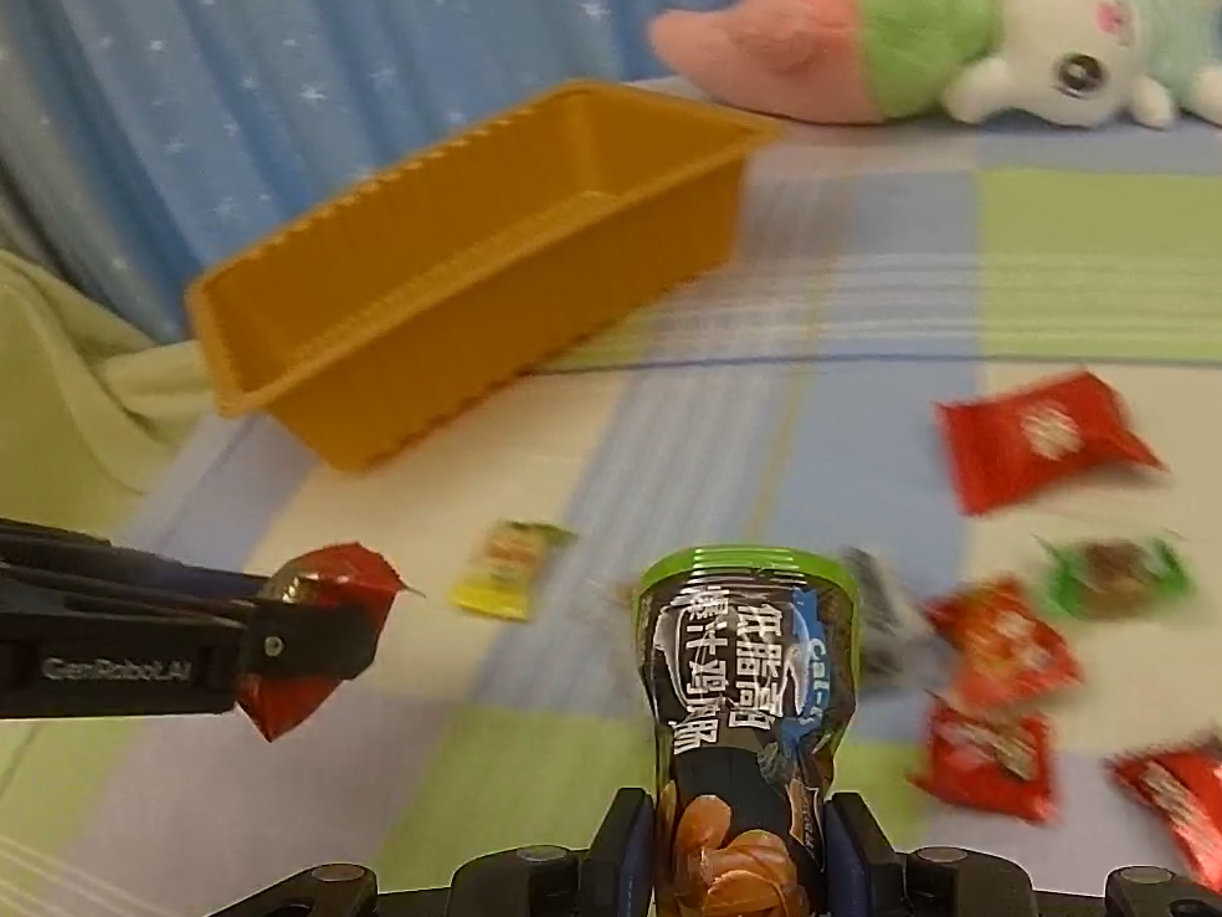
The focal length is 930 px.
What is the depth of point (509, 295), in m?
0.356
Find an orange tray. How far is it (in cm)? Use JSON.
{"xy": [599, 239], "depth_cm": 36.1}
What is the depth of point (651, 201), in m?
0.364
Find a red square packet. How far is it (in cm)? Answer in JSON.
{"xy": [991, 766], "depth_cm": 21.6}
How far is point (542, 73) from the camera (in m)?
0.767
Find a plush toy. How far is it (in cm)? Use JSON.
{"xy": [867, 20], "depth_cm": 44.0}
